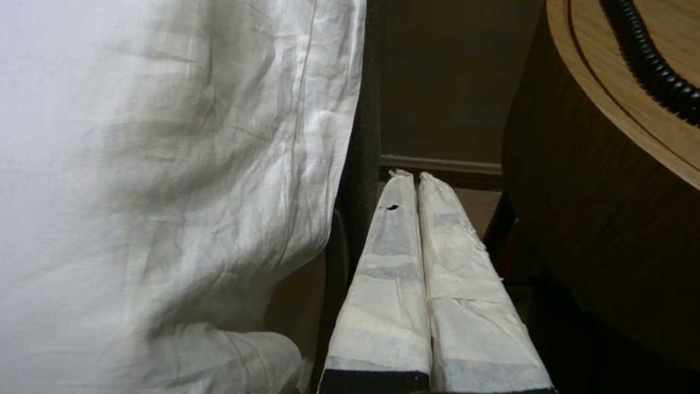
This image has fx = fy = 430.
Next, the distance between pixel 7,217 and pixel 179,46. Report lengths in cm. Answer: 10.1cm.
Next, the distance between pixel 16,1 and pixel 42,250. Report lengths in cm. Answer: 10.9cm.
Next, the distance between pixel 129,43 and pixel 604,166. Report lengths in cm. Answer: 26.7cm.
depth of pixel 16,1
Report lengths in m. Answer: 0.190m.
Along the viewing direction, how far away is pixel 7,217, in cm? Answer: 16.4cm.
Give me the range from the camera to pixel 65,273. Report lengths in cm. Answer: 16.4cm.
